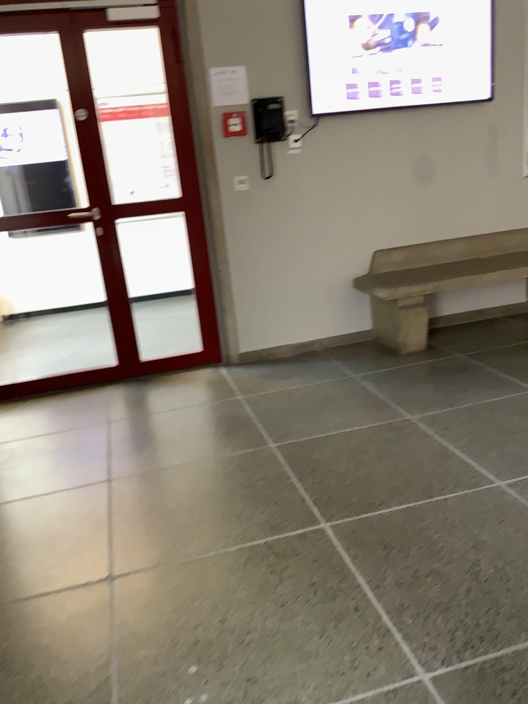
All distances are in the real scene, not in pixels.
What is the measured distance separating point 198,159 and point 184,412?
1.57 metres

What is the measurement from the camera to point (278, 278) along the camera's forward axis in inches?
153

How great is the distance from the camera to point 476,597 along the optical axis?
64.1 inches

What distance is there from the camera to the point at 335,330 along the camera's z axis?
4066 mm

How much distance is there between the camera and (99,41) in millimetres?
3314

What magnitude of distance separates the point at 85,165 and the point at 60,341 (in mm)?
1091

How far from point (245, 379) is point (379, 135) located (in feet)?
5.92

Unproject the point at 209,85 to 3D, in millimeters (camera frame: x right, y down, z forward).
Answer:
(-319, -1534, 3484)

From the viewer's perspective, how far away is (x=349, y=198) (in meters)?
3.87

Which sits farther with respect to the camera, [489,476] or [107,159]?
[107,159]

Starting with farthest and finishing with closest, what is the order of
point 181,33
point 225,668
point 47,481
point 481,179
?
point 481,179, point 181,33, point 47,481, point 225,668

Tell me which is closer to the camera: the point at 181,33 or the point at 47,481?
the point at 47,481

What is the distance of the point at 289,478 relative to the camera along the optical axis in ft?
7.73

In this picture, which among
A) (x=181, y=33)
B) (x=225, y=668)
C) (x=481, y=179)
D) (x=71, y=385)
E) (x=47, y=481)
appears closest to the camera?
(x=225, y=668)

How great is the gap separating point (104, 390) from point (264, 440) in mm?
1352

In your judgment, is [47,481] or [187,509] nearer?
[187,509]

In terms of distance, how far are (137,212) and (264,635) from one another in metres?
2.69

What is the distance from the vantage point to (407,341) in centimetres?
369

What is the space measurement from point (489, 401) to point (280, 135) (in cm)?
201

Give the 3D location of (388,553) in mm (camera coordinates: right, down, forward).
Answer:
(393, 656, 1850)

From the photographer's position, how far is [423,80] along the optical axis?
373cm

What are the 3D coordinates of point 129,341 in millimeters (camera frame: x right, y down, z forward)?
(-853, -21, 3756)

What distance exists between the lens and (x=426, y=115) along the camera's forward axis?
3852 mm
